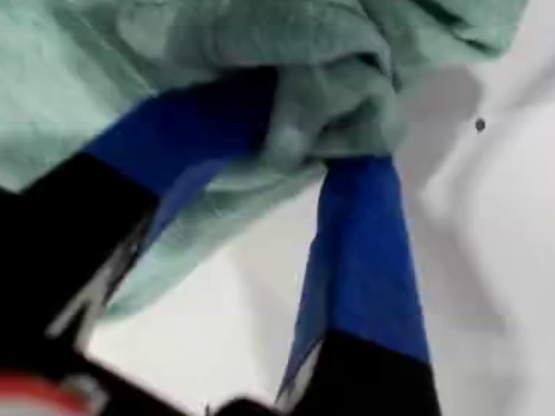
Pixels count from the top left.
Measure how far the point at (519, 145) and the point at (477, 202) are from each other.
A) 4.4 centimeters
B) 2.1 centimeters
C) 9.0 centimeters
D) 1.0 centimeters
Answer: B
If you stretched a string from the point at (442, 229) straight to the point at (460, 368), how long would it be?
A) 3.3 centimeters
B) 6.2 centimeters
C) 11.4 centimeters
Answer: B
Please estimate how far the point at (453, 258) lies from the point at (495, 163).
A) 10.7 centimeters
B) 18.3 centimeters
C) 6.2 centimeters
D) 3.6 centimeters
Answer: D
